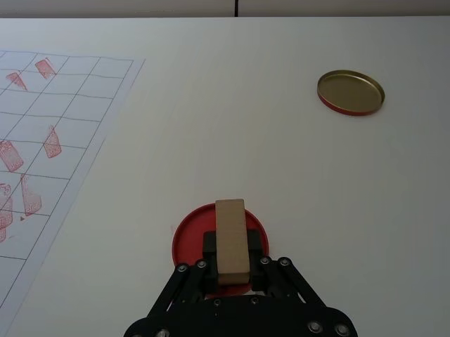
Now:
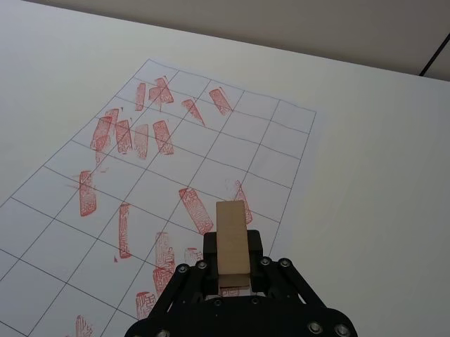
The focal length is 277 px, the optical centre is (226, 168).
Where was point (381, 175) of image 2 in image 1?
[183, 95]
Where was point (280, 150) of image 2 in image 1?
[95, 95]
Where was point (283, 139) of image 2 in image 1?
[98, 86]
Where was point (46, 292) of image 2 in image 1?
out of view
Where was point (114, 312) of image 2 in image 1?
out of view
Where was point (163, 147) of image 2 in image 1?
out of view
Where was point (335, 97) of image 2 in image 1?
[152, 46]
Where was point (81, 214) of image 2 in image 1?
out of view
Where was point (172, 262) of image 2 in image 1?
out of view
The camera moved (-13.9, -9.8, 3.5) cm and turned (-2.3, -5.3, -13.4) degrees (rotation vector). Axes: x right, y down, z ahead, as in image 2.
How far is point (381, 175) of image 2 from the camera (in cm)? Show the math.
Match in image 1: (183, 95)
Lens distortion: small
Corrected for the turn = (183, 95) rotated by (2.3, 5.3, 13.4) degrees = (228, 79)
Parallax in x = 228 - 381 = -153 px
Pixels from centre = 228 - 226 = 2 px
Depth = (focal length * move right - pixels from centre * move ahead) / parallax = (277 * (-13.9) - 2 * 3.5) / (-153) = (-3850.3 - 7) / (-153) = -3857.3 / (-153) = 25.2 cm
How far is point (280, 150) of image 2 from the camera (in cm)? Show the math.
Match in image 1: (95, 95)
Lens distortion: small
Corrected for the turn = (95, 95) rotated by (2.3, 5.3, 13.4) degrees = (144, 61)
Parallax in x = 144 - 280 = -136 px
Pixels from centre = 144 - 226 = -82 px
Depth = (focal length * move right - pixels from centre * move ahead) / parallax = (277 * (-13.9) - (-82) * 3.5) / (-136) = (-3850.3 - (-287)) / (-136) = -3563.3 / (-136) = 26.2 cm
